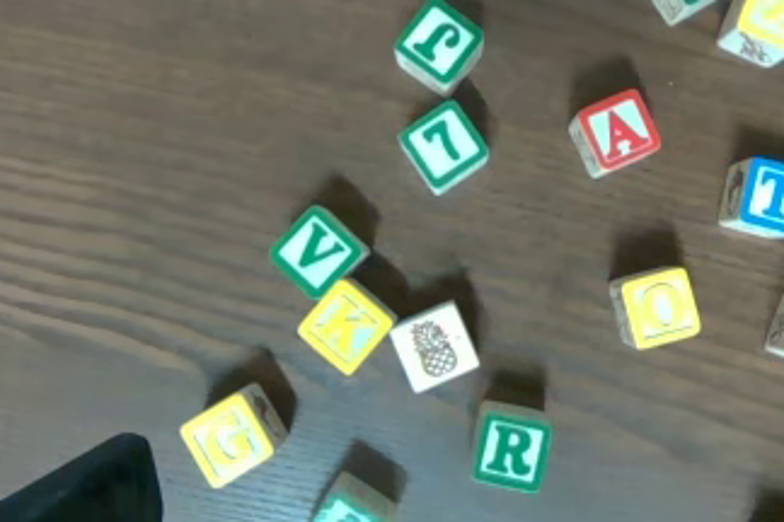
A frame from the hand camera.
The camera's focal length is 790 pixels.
Question: If the camera rolled a full turn around its lens axis, which side of the image would the red-edged cube at x=615, y=138 be on, right or left?
(A) right
(B) left
Answer: (A)

Question: Suppose the picture is rotated 180 degrees. Which side of the gripper would the yellow cube at x=347, y=325 then be on, right or left?
(A) right
(B) left
Answer: (A)

Question: Suppose a detector swapped the horizontal pixel positions of the yellow cube at x=347, y=325 and the red-edged cube at x=615, y=138, with x growing rightward. Would the x-value it gives the yellow cube at x=347, y=325 be too small or too large?
(A) too large
(B) too small
Answer: (A)

Question: Which has less clearance from the photo's bottom edge, the red-edged cube at x=615, y=138 or the yellow cube at x=347, y=325?
(A) the red-edged cube
(B) the yellow cube
Answer: (B)

